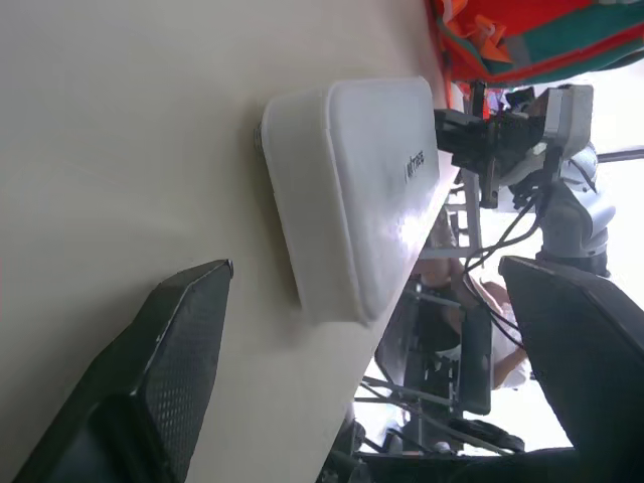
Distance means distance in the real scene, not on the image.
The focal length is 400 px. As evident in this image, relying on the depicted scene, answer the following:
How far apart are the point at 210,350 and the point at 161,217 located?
0.035 metres

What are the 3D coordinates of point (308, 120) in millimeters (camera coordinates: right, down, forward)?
(-4, -34, 111)

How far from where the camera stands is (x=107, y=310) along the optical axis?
8.4cm

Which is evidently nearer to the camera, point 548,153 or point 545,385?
point 545,385

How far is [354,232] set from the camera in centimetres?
11.7

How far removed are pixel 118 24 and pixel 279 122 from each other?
0.045 meters

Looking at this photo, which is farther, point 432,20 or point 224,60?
point 432,20

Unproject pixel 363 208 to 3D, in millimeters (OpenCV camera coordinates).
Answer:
(13, -10, 120)

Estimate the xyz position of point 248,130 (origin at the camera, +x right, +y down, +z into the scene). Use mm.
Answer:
(-22, -34, 119)

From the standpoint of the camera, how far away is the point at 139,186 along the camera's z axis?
0.296ft

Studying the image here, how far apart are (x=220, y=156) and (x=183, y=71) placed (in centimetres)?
2.3

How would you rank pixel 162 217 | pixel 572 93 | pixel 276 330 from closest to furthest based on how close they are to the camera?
pixel 162 217 → pixel 276 330 → pixel 572 93

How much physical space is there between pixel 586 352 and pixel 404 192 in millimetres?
112

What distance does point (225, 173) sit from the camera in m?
0.112

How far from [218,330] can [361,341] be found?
124 millimetres

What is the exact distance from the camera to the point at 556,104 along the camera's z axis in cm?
28.0

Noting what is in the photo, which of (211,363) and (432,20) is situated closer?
(211,363)

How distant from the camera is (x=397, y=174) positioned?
164 millimetres

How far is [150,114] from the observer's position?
0.092m

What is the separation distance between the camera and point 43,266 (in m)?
0.073

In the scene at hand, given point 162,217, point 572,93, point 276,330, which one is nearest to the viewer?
point 162,217

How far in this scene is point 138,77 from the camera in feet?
0.293

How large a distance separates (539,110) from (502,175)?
57 mm
